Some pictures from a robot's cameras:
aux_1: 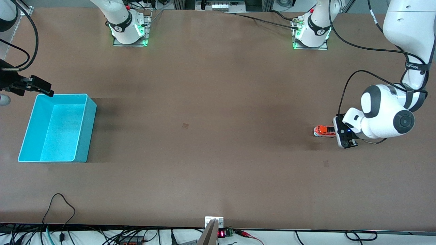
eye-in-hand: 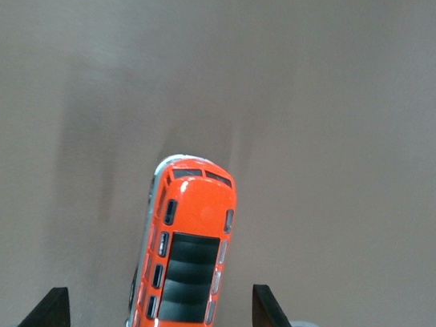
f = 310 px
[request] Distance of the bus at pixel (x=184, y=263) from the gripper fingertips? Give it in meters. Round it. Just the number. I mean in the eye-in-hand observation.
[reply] 0.02
